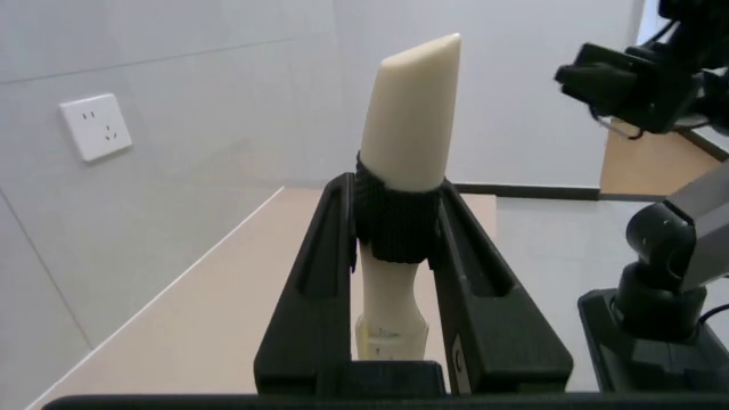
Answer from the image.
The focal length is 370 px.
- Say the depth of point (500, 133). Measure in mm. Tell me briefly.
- I'd estimate 2021mm.
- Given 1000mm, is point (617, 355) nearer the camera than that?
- yes
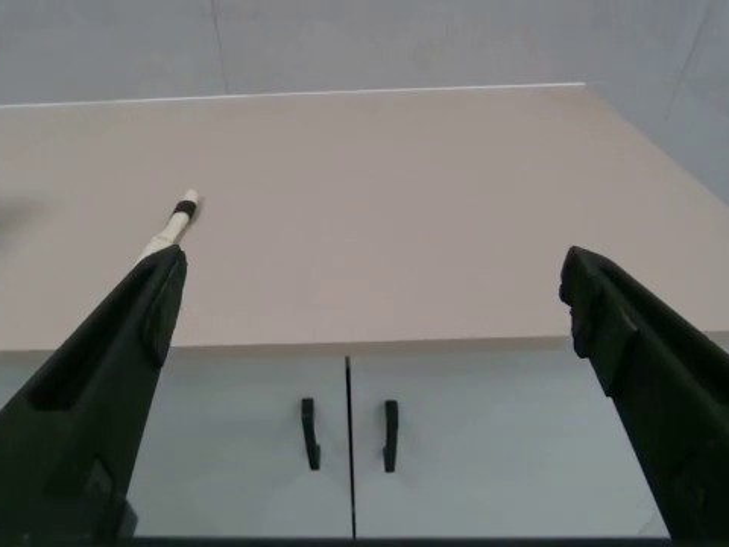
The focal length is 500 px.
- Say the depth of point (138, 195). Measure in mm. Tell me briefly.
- I'd estimate 560mm.
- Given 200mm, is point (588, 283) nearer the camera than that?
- yes
